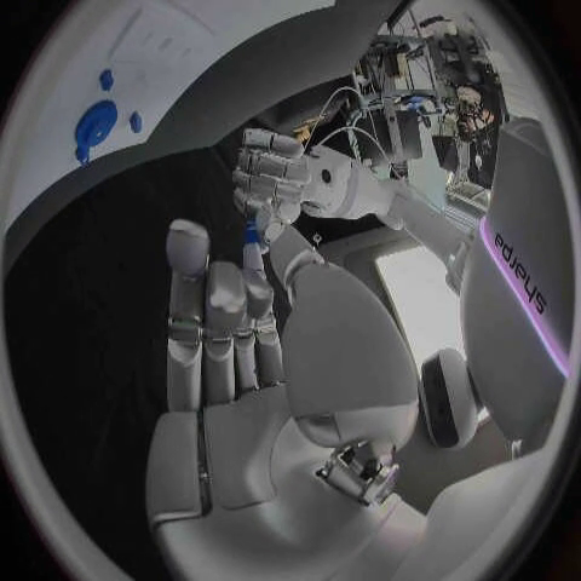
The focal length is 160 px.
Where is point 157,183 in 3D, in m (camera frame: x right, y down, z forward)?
(-0.596, -0.398, 0.549)

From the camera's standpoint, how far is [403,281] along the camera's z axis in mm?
1577

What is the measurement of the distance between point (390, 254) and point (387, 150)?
4.342 ft

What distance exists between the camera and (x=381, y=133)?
0.813 meters

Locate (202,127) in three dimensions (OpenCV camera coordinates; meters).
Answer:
(-0.244, -0.380, 0.345)

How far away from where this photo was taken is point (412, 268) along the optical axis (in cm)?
162.5

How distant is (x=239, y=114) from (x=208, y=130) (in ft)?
0.357

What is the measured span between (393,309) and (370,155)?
1.138 metres

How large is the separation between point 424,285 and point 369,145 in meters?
1.328

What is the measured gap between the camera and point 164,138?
0.836 ft

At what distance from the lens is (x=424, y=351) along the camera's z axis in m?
1.082

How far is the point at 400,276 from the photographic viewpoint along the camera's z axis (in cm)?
163.3

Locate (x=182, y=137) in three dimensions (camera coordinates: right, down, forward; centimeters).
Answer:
(-28.8, -33.9, 31.6)

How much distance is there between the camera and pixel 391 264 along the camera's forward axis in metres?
1.795

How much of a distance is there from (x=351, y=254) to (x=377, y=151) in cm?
142.7

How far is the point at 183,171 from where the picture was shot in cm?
70.6

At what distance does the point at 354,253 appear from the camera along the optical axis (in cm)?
221.7

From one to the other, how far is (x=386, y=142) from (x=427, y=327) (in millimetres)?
1320
